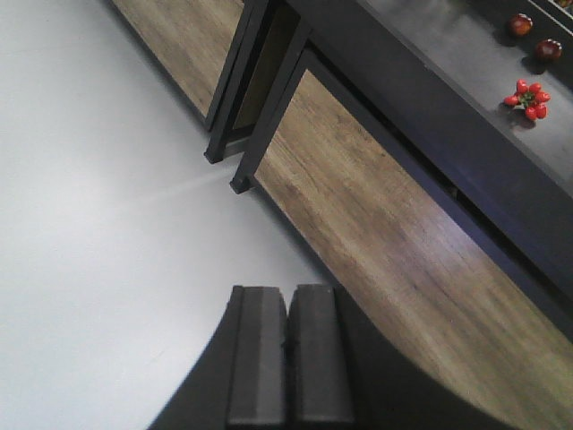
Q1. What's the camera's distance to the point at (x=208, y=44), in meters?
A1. 1.263

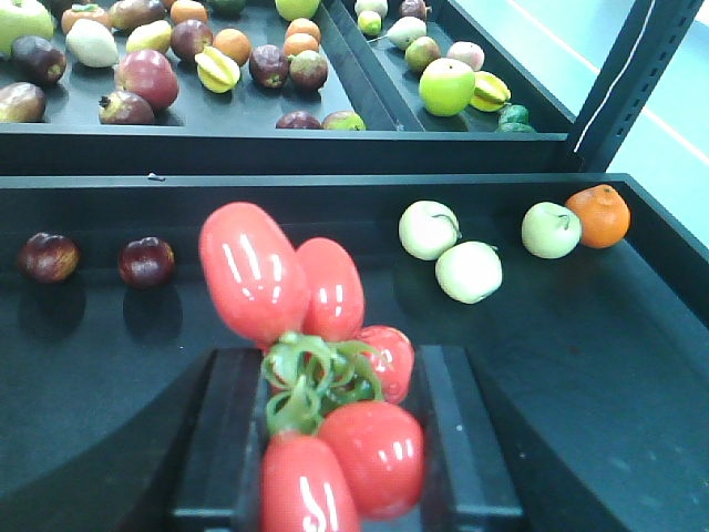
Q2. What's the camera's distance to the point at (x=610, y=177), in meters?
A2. 0.921

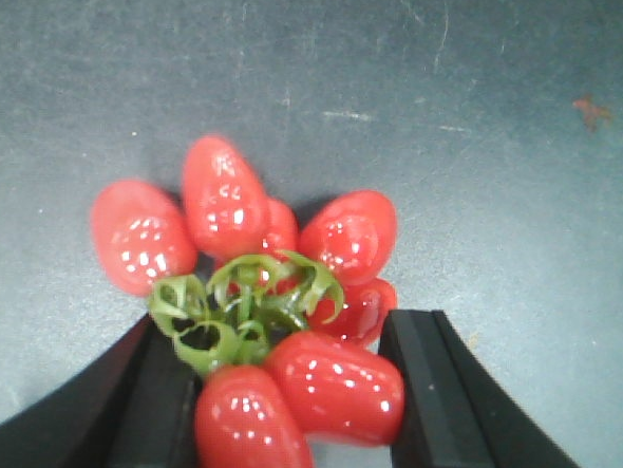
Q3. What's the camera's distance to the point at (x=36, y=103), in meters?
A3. 0.152

